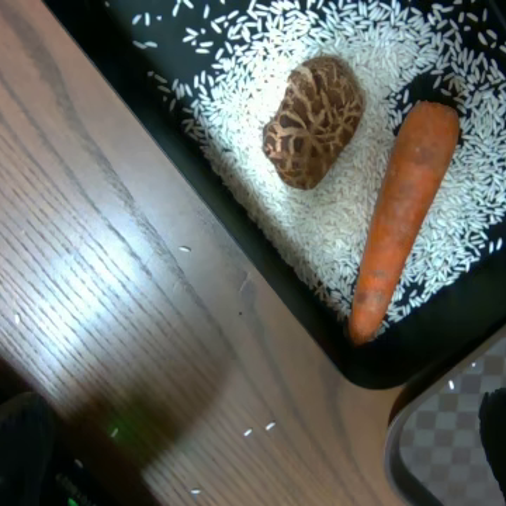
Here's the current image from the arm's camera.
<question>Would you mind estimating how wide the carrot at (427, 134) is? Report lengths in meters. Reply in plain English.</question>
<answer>To fit around the carrot at (427, 134), the fingers should spread 0.024 m.</answer>
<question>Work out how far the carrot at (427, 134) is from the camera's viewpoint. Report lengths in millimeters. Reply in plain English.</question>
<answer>From the lens, the carrot at (427, 134) is about 221 mm away.</answer>
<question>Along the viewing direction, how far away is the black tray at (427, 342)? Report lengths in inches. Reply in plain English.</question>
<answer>The black tray at (427, 342) has a depth from the camera of 10.3 in.</answer>
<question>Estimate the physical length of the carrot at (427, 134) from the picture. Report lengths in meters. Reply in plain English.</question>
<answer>The longest side of the carrot at (427, 134) is approximately 0.135 m.</answer>
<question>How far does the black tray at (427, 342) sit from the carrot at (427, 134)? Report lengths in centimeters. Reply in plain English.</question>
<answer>The 3D distance between the carrot at (427, 134) and the black tray at (427, 342) comes to 11.7 cm.</answer>
